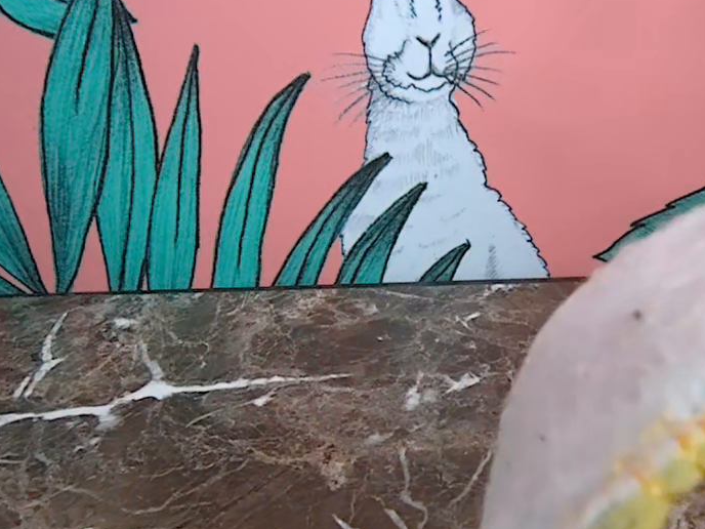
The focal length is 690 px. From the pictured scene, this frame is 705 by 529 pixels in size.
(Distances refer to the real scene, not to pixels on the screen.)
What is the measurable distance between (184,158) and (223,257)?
66mm

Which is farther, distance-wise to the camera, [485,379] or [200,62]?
[200,62]

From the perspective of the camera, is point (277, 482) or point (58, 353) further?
point (58, 353)

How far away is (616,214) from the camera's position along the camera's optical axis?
0.439 m

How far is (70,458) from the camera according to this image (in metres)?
0.353

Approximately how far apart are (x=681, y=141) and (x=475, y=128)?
131 millimetres

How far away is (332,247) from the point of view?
473 millimetres

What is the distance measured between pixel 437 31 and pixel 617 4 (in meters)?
0.103

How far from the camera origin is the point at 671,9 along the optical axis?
0.377 m

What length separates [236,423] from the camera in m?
0.356

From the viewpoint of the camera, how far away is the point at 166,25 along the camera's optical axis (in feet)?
1.370

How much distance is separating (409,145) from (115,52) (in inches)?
6.66

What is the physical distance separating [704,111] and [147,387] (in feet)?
1.168

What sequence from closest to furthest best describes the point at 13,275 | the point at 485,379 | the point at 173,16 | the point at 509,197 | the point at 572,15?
the point at 485,379 → the point at 572,15 → the point at 173,16 → the point at 509,197 → the point at 13,275

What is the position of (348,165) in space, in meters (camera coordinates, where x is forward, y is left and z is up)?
(0.445, -0.002, 0.057)

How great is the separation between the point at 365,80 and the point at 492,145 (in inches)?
3.31

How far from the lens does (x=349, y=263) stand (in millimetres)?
477

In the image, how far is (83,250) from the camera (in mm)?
492

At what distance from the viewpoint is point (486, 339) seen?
1.265 ft

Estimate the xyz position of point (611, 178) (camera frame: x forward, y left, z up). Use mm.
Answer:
(428, -168, 52)

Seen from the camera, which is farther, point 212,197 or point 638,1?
point 212,197

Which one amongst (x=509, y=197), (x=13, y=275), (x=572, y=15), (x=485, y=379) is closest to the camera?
(x=485, y=379)

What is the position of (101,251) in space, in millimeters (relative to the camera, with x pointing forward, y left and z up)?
(491, 156, 6)
